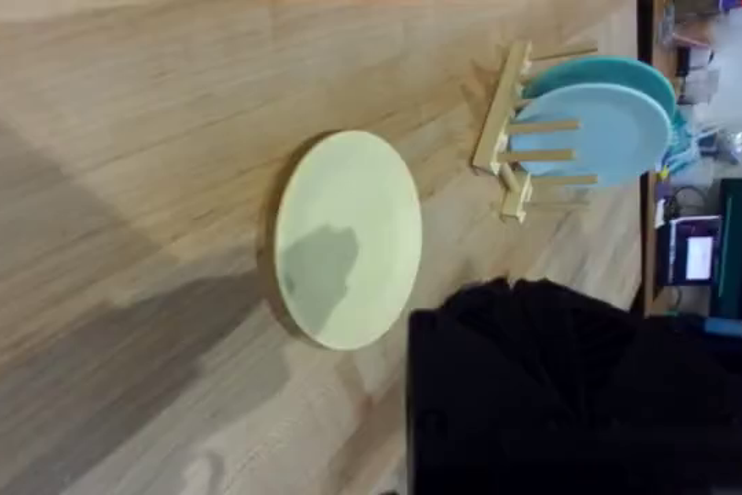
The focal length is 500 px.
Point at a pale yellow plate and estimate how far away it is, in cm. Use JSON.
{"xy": [349, 237], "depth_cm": 26.2}
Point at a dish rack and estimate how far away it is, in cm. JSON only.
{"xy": [513, 127], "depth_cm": 37.5}
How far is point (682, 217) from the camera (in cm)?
215.6
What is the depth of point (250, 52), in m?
0.21
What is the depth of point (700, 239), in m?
2.15
